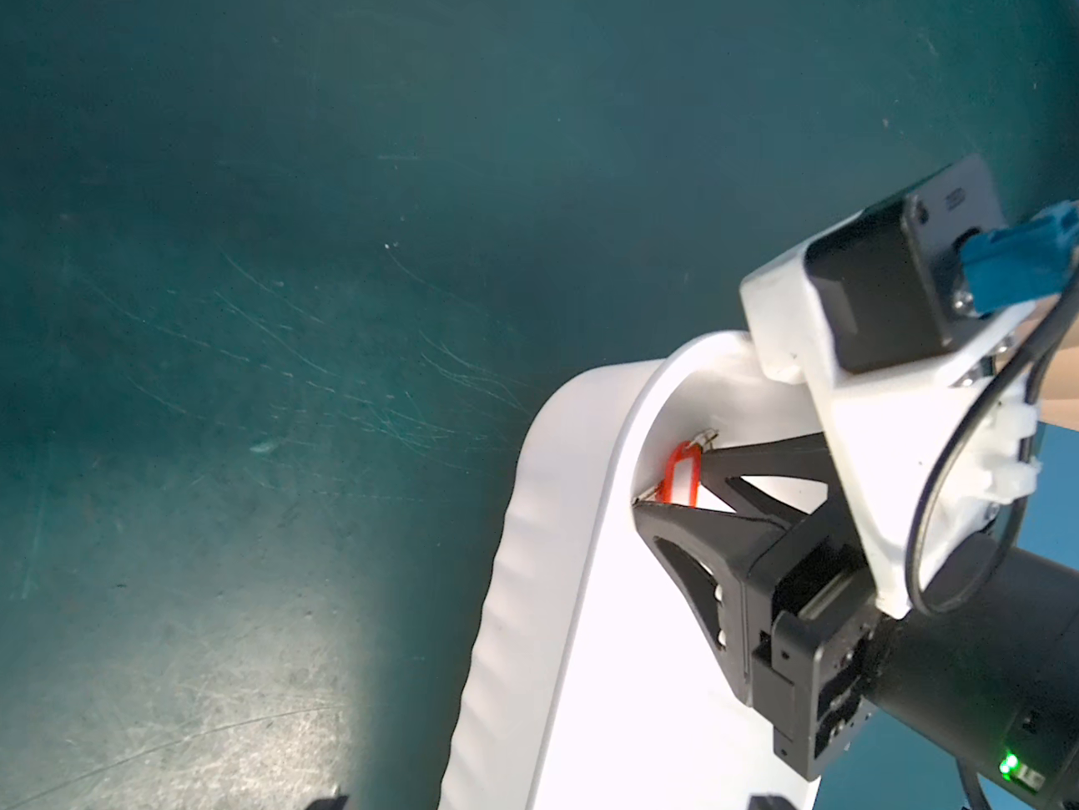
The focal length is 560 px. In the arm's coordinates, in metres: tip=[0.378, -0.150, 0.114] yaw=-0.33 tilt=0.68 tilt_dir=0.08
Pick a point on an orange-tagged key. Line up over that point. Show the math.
Orange-tagged key: at (681, 476)
Going straight down, the gripper lands at: (358, 584)
Error right in the picture ≈ 0.131 m
Error up in the picture ≈ 0.018 m
Picture right, in the arm's axes = (cos(yaw), sin(yaw)) = (cos(-0.33), sin(-0.33)) = (0.946, -0.324)
Picture up, in the arm's axes = (-sin(yaw), cos(yaw)) = (0.324, 0.946)
Move = error right × picture right + error up × picture up = 0.131 × (0.946, -0.324) + 0.018 × (0.324, 0.946) = (0.130, -0.025) m
New position = tip + move = (0.378, -0.150) + (0.130, -0.025) = (0.508, -0.175) m
Length of the move = √(0.130² + (-0.025)²) = 0.132 m
Lined up already (within 0.02 m)? 0.132 ≥ 0.02, so no
